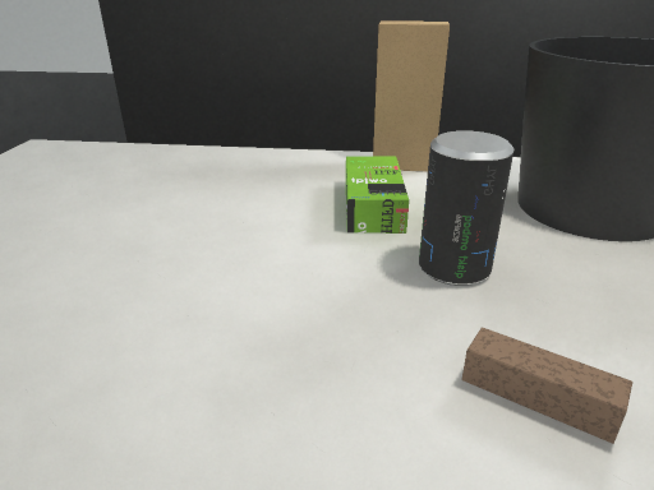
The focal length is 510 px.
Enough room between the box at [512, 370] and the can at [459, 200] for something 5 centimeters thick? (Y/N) Y
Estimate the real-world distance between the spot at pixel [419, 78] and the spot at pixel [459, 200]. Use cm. 28 centimeters
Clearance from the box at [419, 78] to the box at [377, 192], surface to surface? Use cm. 5 centimeters
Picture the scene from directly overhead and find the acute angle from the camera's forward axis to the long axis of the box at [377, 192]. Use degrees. 1°
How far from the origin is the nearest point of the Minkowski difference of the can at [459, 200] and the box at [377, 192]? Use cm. 4 centimeters
